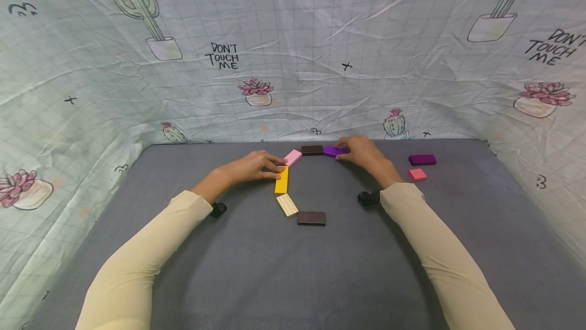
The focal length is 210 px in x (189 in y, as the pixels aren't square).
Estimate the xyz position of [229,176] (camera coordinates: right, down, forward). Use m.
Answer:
(-0.139, 0.024, 0.453)

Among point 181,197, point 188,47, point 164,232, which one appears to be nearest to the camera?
point 164,232

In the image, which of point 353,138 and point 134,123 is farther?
point 134,123

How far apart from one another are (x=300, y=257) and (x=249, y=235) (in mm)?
124

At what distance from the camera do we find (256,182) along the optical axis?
0.54m

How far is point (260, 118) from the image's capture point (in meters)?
0.60

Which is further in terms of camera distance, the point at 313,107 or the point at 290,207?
the point at 313,107

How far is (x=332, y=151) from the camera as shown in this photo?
0.60 meters

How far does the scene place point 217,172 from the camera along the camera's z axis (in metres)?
0.46

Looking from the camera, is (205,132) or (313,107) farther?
(205,132)

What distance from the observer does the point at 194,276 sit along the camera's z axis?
0.42 meters

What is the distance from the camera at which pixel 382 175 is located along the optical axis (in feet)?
1.46

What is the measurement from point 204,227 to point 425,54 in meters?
0.63

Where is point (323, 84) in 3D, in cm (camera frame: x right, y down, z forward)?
(6.7, -21.5, 50.7)

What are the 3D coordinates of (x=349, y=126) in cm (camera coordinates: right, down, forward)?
(15.3, -12.4, 60.9)

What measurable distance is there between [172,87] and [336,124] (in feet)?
1.40

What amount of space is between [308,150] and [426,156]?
31.4cm

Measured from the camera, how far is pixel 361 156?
0.48 m

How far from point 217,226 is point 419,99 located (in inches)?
23.39

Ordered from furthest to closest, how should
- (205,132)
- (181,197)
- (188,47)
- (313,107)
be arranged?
(205,132) → (313,107) → (188,47) → (181,197)

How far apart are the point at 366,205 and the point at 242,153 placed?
375 millimetres

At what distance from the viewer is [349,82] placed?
502 millimetres

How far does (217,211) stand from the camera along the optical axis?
1.529 feet
